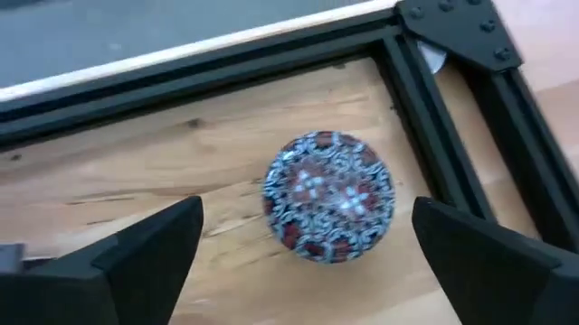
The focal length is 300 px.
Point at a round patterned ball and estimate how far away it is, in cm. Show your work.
Pixel: (327, 196)
Endpoints: (328, 131), (328, 263)
Apparent size = 263 - 131 = 132 px
Actual size ~ 6.1 cm
Depth = focal length * actual size / apparent size = 300 * 6.1 / 132 = 13.9 cm
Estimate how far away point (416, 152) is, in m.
0.182
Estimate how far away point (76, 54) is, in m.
0.184
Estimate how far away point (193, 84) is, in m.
0.169
